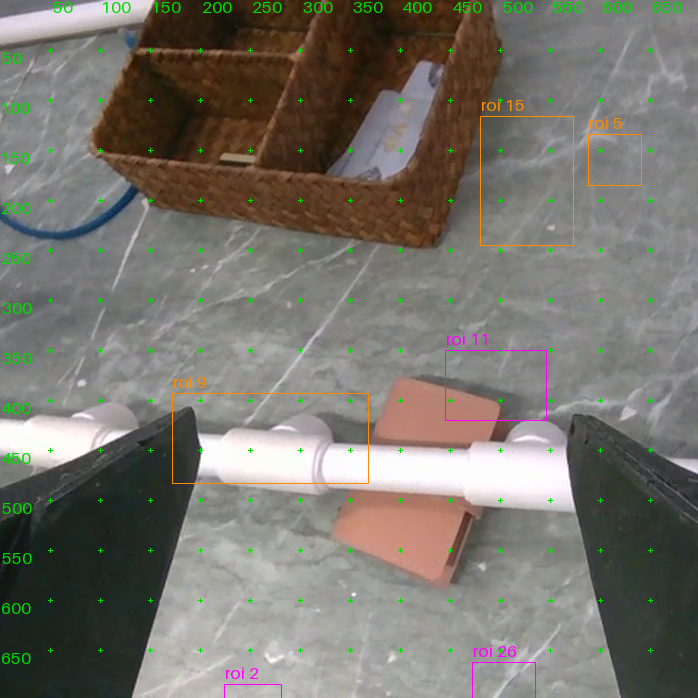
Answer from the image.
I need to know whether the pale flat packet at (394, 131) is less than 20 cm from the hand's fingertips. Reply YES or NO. NO.
